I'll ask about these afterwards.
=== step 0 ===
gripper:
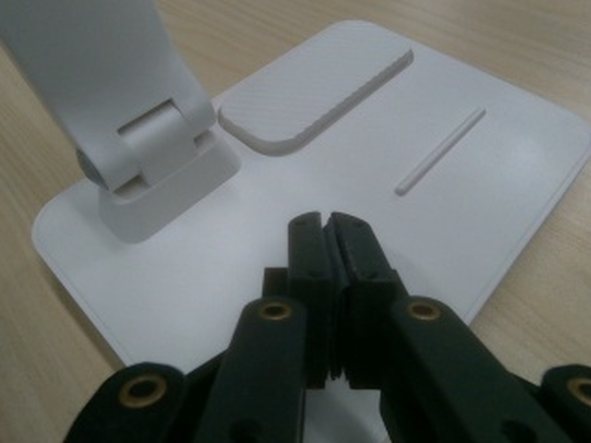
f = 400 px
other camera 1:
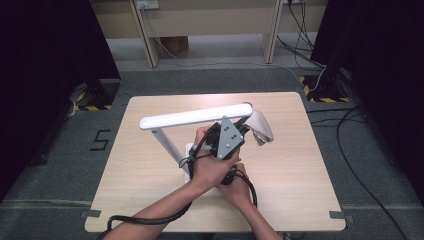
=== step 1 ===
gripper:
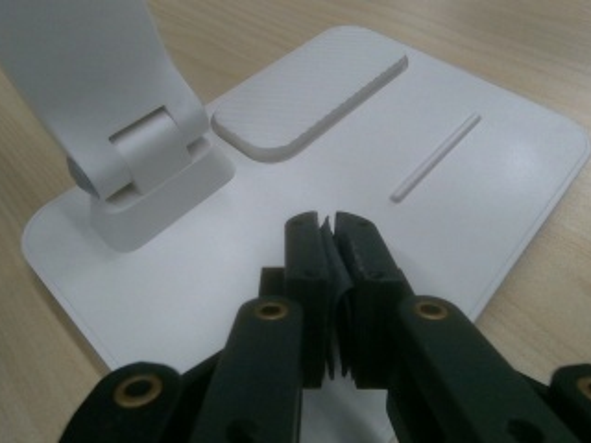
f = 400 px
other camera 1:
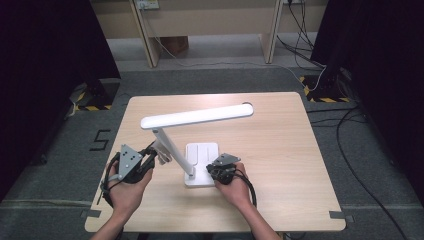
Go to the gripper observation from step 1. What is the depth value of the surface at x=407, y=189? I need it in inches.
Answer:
5.2
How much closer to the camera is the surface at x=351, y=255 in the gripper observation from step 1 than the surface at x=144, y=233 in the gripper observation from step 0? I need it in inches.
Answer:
1.5
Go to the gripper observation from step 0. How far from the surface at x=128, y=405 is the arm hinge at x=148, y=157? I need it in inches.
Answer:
2.9
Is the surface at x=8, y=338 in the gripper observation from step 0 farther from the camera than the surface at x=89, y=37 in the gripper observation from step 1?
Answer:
Yes.
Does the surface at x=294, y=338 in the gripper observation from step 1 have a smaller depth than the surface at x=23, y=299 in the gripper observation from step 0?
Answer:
Yes.
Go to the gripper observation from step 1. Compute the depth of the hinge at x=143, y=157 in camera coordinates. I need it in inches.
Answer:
4.3
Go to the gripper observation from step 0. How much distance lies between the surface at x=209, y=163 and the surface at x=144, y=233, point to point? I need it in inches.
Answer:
1.2
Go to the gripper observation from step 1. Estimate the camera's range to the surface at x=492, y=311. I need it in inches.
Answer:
4.7
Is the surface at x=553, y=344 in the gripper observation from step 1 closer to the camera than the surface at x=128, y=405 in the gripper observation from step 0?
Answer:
No.
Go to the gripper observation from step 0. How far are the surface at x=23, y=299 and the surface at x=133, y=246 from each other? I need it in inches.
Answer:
1.8
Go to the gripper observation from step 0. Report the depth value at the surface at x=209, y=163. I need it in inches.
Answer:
5.0
